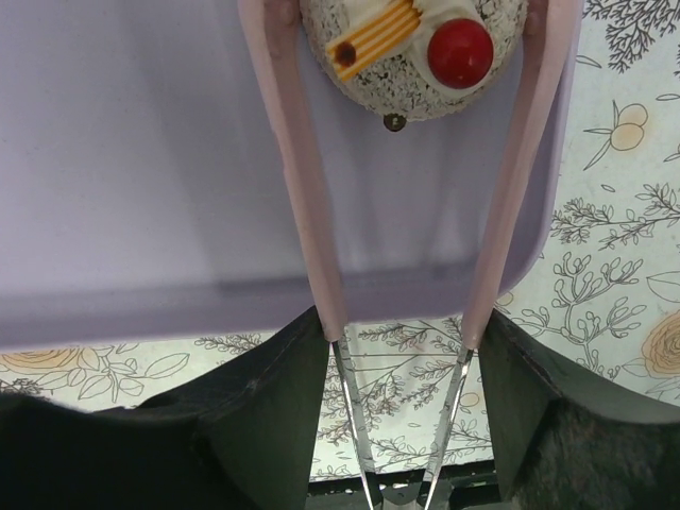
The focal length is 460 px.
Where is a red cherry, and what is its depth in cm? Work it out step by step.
Pixel: (459, 50)
Opposite edges: (436, 78), (484, 29)
Size in the image = √((484 − 436)² + (78 − 29)²) = 69 px
Actual size ≈ 1.3 cm
Distance = focal length × actual size ÷ size in the image = 460 × 1.3 ÷ 69 = 8.7 cm
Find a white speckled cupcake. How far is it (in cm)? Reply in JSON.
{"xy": [396, 89], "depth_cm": 10.4}
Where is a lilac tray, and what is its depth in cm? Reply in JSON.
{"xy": [124, 239], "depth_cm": 14.5}
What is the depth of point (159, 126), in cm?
12.9
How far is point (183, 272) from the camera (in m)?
0.153
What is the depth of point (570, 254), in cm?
16.8
